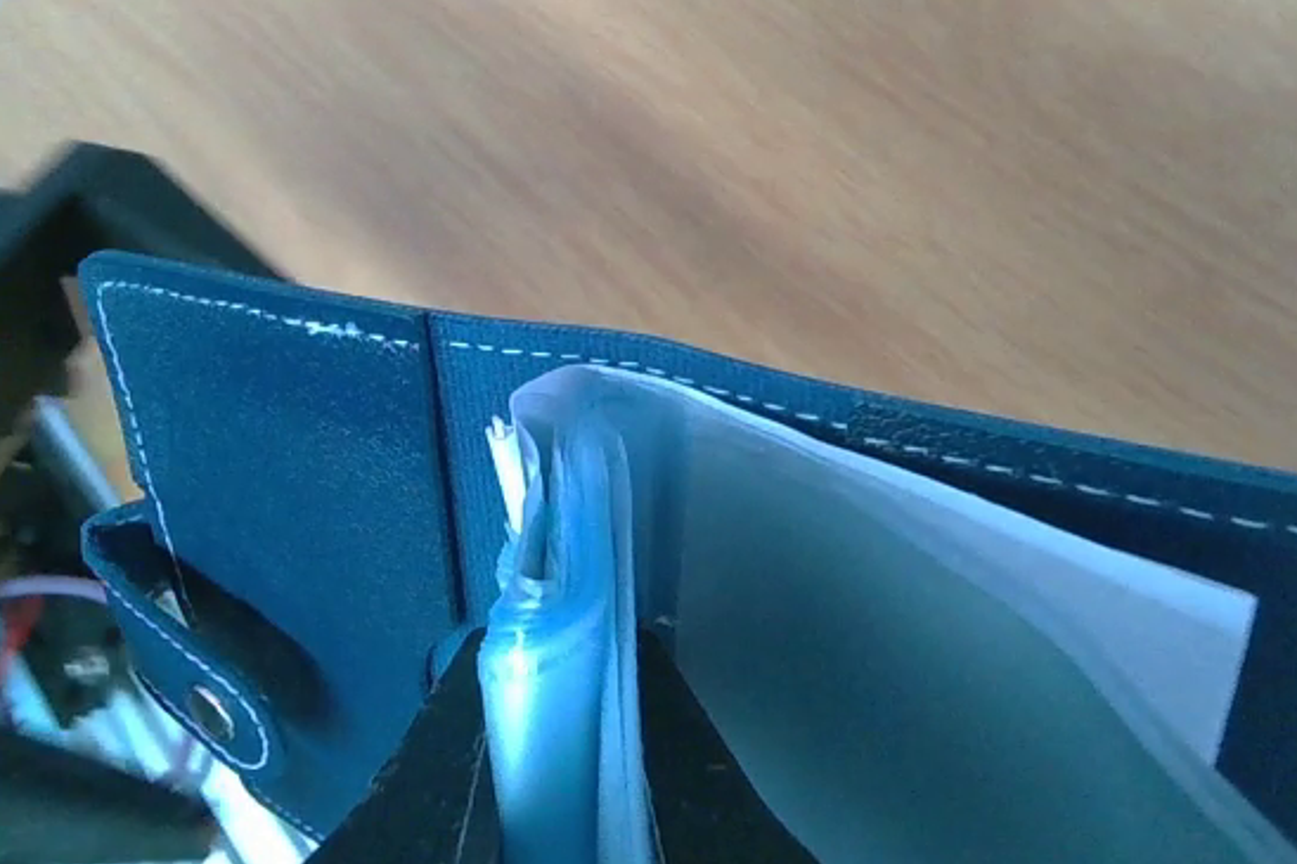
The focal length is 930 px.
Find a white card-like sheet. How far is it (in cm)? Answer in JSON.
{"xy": [973, 697], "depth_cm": 9.1}
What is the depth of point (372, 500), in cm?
12.8
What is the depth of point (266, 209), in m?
0.379
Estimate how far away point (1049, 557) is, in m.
0.085
